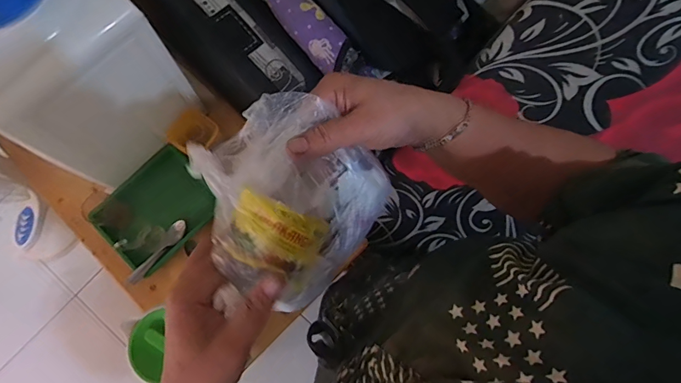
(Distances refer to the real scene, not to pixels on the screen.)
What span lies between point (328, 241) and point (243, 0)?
2.193 ft

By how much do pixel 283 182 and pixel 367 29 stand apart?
65.4cm

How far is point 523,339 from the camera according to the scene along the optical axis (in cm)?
23.7

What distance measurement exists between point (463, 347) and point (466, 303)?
3.2 cm

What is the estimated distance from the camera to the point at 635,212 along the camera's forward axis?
234 mm

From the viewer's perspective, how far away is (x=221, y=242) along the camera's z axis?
304 mm

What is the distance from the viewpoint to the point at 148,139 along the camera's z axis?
940 mm

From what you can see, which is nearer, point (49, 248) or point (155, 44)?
point (155, 44)

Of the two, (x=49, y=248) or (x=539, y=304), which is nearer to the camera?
(x=539, y=304)

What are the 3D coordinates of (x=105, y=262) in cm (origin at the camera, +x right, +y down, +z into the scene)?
(-53.5, 16.0, 93.6)

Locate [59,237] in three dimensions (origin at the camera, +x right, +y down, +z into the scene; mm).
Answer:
(-851, 139, 1247)

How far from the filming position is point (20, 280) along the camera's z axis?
1.219 meters

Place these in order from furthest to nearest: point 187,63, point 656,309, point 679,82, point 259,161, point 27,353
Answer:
point 27,353 → point 187,63 → point 679,82 → point 259,161 → point 656,309

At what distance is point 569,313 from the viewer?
227 mm

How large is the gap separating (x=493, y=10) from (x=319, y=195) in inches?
32.35

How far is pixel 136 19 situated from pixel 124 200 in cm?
40.7

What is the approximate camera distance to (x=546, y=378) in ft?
0.703

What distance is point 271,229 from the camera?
0.296 m

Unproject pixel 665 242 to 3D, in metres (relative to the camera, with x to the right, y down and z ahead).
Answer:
(0.171, 0.027, 0.217)

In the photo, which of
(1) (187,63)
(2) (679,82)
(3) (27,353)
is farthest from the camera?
(3) (27,353)

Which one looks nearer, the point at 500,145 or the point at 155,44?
the point at 500,145

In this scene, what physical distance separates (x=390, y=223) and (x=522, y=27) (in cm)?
51.4

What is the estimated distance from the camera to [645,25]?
74.9 centimetres
